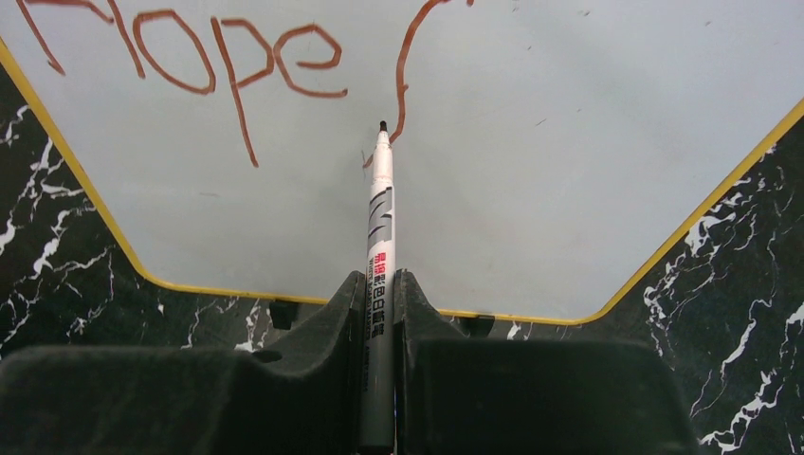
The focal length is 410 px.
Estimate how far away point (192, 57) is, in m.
0.173
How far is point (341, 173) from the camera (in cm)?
21.9
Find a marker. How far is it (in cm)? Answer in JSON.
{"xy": [377, 431], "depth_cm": 9.5}
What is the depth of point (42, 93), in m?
0.188
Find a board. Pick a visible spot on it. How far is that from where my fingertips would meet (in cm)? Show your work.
Where the fingertips would meet: pixel (381, 280), depth ≈ 14.9 cm
Board: pixel (578, 113), depth ≈ 18.7 cm
Ahead = object depth − fingertip depth = 18.7 − 14.9 = 3.8 cm
Right of the fingertips ≈ 8.8 cm
Down from the fingertips ≈ -7.2 cm
Straight-line distance = √(ahead² + right² + down²) = √(3.8² + 8.8² + (-7.2)²) = 12.0 cm
